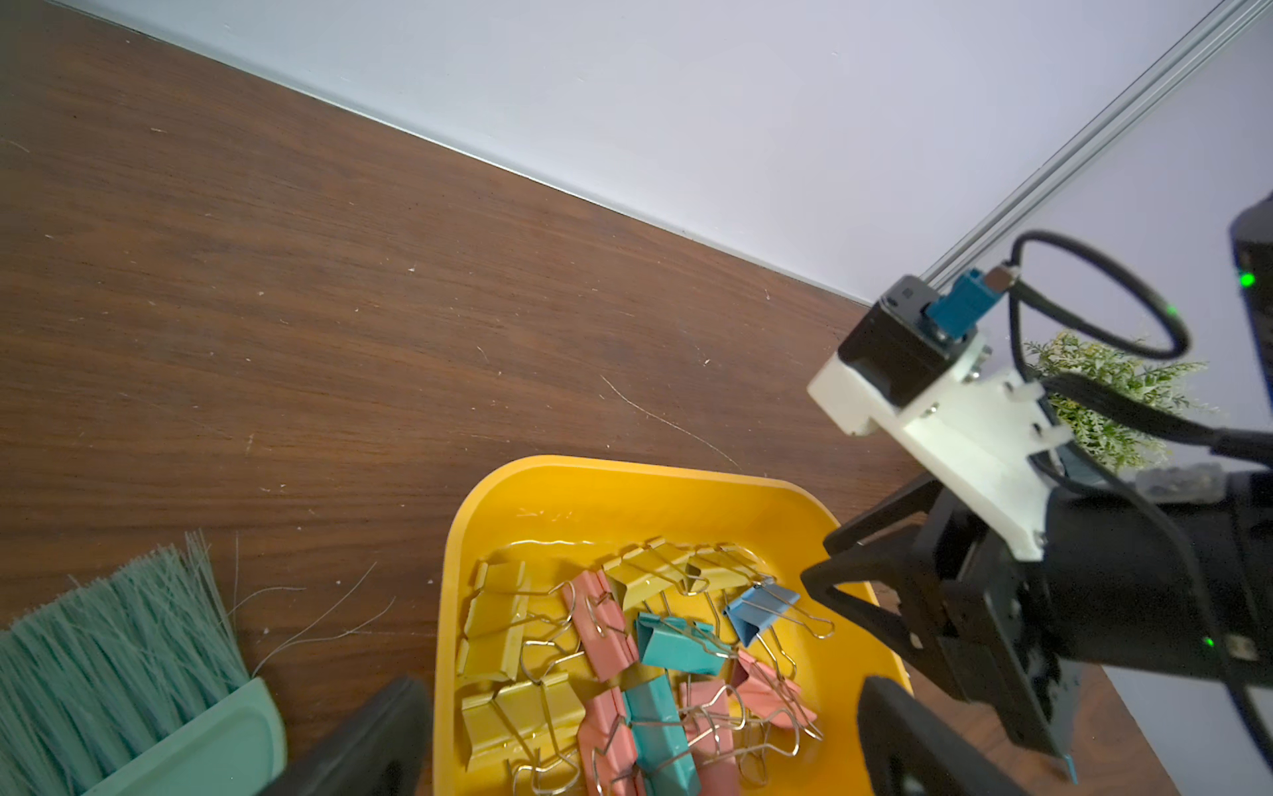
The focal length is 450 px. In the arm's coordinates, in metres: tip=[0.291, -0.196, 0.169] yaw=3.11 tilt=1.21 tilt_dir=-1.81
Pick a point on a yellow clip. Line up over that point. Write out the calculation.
Yellow clip: pixel (488, 656)
Spot straight below the gripper: (485, 752)
Offset right in the image ≈ -0.006 m
Offset up in the image ≈ 0.035 m
Image right, in the arm's axes = (cos(yaw), sin(yaw)) = (cos(3.11), sin(3.11)) = (-1.000, 0.032)
Image up, in the arm's axes = (-sin(yaw), cos(yaw)) = (-0.032, -1.000)
Move = offset right × image right + offset up × image up = -0.006 × (-1.000, 0.032) + 0.035 × (-0.032, -1.000) = (0.005, -0.035) m
Goal = tip + move = (0.291, -0.196) + (0.005, -0.035) = (0.296, -0.231) m
Length of the move = √(0.005² + (-0.035)²) = 0.035 m
Lined up before the move (within 0.02 m)? 0.035 ≥ 0.02, so no
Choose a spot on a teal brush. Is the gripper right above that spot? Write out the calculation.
Teal brush: pixel (134, 708)
Spot straight below the gripper: (485, 752)
Offset right in the image ≈ -0.125 m
Offset up in the image ≈ 0.008 m
Image right, in the arm's axes = (cos(yaw), sin(yaw)) = (cos(3.11), sin(3.11)) = (-1.000, 0.032)
Image up, in the arm's axes = (-sin(yaw), cos(yaw)) = (-0.032, -1.000)
Move = offset right × image right + offset up × image up = -0.125 × (-1.000, 0.032) + 0.008 × (-0.032, -1.000) = (0.125, -0.012) m
Goal = tip + move = (0.291, -0.196) + (0.125, -0.012) = (0.416, -0.208) m
Length of the move = √(0.125² + (-0.012)²) = 0.126 m
Lined up (within 0.02 m)? 0.126 ≥ 0.02, so no
